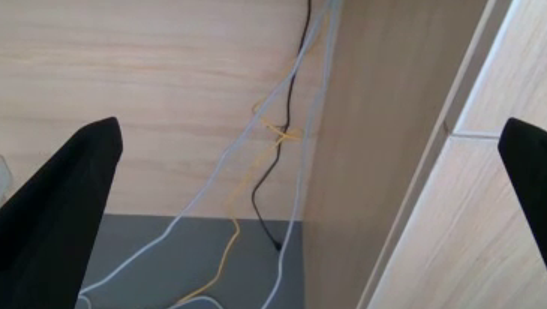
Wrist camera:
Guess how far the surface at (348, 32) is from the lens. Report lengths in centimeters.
77.5 cm
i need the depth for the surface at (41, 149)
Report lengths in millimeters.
1131 mm
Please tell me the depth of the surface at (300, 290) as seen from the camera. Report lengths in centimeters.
116.6 cm
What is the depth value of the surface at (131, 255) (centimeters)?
121.7 cm
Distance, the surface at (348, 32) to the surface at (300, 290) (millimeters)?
638 mm
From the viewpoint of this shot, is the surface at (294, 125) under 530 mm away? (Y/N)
N
